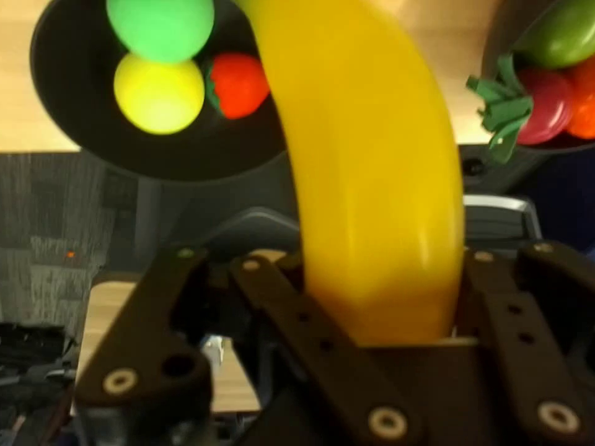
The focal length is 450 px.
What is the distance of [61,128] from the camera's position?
0.899 feet

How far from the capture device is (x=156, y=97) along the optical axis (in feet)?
0.92

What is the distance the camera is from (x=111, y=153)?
0.982ft

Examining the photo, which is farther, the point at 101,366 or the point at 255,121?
the point at 255,121

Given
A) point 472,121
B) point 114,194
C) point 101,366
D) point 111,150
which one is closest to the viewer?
point 101,366

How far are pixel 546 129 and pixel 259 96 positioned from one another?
0.20 m

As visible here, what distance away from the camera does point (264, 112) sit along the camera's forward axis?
0.33 m

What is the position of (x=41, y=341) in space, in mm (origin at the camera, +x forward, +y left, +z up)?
(2052, 1178, -547)

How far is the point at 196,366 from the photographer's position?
3.32 inches

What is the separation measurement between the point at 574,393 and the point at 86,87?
30.9 cm

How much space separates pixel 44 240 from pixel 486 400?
1761mm

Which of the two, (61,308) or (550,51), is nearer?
(550,51)

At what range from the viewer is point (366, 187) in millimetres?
115

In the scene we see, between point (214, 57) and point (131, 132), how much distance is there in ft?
0.25

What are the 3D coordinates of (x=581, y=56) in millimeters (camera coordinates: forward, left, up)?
(313, -190, 112)

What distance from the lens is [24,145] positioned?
36.8 cm

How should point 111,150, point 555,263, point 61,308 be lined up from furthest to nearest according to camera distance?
point 61,308 > point 111,150 > point 555,263

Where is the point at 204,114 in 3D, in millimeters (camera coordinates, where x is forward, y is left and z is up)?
(337, 69, 81)

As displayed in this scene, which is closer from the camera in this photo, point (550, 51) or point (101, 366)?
point (101, 366)

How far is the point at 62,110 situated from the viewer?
0.909ft

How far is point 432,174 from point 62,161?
1.41 metres

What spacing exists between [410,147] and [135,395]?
0.275 ft

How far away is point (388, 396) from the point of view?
0.07 meters
